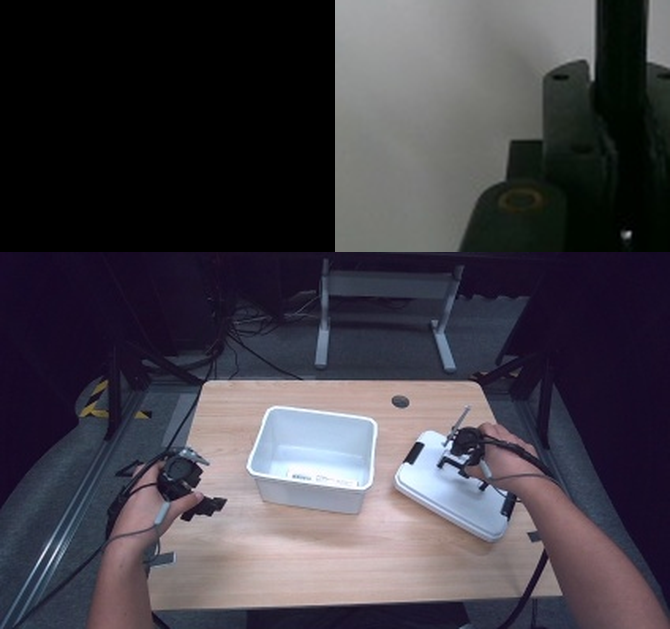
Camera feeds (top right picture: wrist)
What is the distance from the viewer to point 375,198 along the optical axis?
188 millimetres

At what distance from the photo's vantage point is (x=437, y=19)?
17.2 centimetres

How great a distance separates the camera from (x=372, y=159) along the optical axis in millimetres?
184

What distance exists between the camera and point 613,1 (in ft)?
0.26

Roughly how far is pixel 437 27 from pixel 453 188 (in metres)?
0.05

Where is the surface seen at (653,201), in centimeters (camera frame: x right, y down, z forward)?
(2.1, 1.0, 7.7)

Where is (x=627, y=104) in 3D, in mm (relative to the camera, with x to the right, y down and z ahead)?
(19, -3, 84)

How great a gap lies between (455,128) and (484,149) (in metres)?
0.01

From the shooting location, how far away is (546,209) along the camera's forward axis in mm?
70

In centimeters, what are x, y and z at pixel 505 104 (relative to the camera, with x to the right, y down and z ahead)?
(0.1, -0.7, 18.3)

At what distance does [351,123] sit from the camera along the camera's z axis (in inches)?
7.07

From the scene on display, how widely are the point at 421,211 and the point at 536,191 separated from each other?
0.12m

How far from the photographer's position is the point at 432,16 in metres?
0.17

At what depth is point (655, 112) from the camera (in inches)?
3.34

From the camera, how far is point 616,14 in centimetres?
7.9
